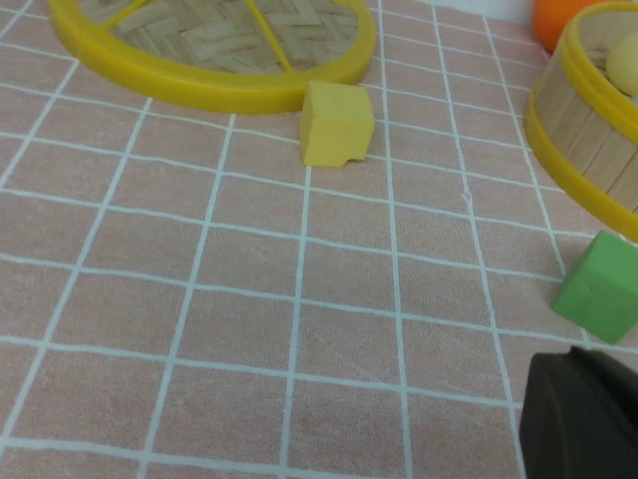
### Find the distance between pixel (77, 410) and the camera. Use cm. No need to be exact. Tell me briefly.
From where the picture was taken, pixel (77, 410) is about 23 centimetres away.

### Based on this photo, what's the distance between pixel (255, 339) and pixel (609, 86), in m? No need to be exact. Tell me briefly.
The real-world distance between pixel (255, 339) and pixel (609, 86) is approximately 0.27 metres.

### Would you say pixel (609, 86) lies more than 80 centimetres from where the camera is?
no

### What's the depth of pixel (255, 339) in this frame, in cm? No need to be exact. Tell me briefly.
The range from the camera to pixel (255, 339) is 27 centimetres.

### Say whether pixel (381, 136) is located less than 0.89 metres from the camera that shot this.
yes

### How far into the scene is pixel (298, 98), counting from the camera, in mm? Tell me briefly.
The distance from the camera to pixel (298, 98) is 394 millimetres.

